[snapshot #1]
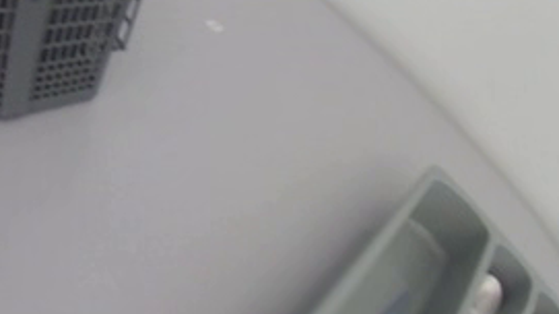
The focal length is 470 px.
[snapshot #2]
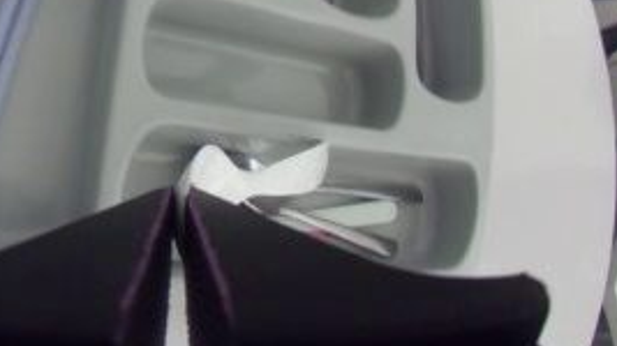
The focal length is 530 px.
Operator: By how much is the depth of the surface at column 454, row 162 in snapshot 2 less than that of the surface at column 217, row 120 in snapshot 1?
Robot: 5.1 inches.
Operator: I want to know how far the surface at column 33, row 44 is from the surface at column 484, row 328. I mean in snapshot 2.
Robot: Approximately 8.1 inches.
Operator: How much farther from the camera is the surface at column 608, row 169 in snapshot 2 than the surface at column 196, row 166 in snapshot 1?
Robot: 4.1 inches.
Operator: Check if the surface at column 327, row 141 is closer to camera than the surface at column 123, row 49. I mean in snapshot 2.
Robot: No.
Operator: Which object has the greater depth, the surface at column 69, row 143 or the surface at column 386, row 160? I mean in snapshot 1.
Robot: The surface at column 386, row 160.
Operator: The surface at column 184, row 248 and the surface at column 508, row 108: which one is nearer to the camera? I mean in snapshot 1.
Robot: The surface at column 184, row 248.
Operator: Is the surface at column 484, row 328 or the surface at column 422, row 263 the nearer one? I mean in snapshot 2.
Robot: The surface at column 484, row 328.
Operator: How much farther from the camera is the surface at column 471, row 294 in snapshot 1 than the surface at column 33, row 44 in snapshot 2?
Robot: 5.3 inches.
